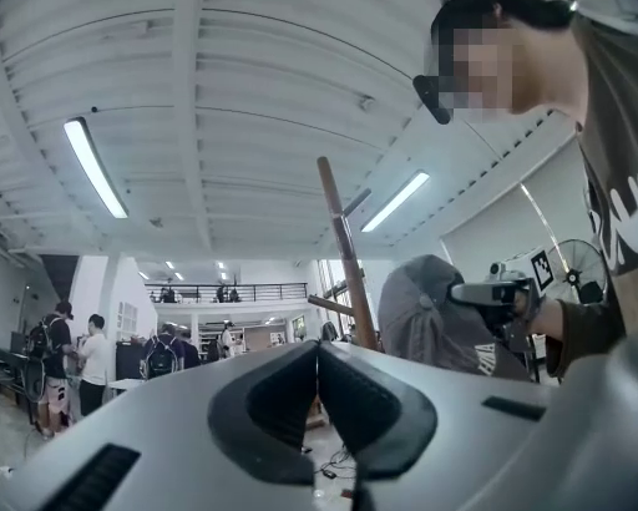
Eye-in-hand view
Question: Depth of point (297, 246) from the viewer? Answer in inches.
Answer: 132.7

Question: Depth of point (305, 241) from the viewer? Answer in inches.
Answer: 133.4

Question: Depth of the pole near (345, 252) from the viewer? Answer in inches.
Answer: 14.2

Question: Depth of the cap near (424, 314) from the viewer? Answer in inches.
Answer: 7.5

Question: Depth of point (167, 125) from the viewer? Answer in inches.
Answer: 43.1

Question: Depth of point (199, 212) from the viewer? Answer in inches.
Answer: 78.6

